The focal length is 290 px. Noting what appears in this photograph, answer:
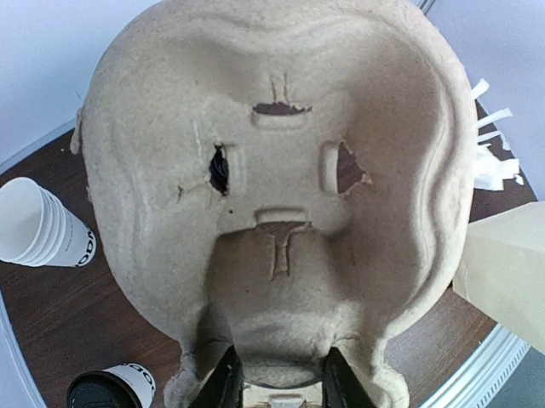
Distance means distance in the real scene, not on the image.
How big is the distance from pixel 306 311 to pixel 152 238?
0.05 meters

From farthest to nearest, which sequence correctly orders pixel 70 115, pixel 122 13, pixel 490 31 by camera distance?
pixel 490 31 → pixel 70 115 → pixel 122 13

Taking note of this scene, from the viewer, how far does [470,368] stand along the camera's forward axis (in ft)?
1.27

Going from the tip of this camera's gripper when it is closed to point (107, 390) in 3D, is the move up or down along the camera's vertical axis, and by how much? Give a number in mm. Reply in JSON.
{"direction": "down", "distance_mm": 119}

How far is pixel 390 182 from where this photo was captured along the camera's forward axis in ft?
0.26

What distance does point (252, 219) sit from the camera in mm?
107

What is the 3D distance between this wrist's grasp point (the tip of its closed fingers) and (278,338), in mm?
20

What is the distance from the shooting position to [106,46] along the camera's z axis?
13.19 inches

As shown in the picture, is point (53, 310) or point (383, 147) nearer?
point (383, 147)

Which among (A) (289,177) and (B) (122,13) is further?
(B) (122,13)

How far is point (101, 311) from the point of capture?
33.3 centimetres

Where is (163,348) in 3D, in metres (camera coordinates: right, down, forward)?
(-0.157, 0.184, 0.336)

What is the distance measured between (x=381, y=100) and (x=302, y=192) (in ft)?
0.14

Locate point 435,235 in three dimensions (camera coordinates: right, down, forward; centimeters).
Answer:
(4.2, 0.6, 7.0)

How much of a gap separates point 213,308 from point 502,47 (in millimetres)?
832

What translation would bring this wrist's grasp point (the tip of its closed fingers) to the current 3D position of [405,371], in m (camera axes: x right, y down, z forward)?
(0.196, 0.197, 0.280)

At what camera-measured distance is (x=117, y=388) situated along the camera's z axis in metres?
0.21

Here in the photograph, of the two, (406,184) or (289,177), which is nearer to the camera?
(406,184)

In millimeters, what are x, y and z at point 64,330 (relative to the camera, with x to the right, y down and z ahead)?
(-315, 172, 313)

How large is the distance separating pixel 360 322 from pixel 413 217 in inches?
1.58

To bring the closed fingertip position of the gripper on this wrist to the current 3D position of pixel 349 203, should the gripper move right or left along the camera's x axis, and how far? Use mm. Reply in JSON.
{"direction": "right", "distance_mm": 23}

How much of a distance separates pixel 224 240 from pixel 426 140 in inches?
3.01

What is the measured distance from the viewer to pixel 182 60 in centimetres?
6.2

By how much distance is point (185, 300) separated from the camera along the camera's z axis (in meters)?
0.09

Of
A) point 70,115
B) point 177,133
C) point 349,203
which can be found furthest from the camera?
point 70,115

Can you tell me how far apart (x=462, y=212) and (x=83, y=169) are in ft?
1.61

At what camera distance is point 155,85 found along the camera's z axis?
64 mm
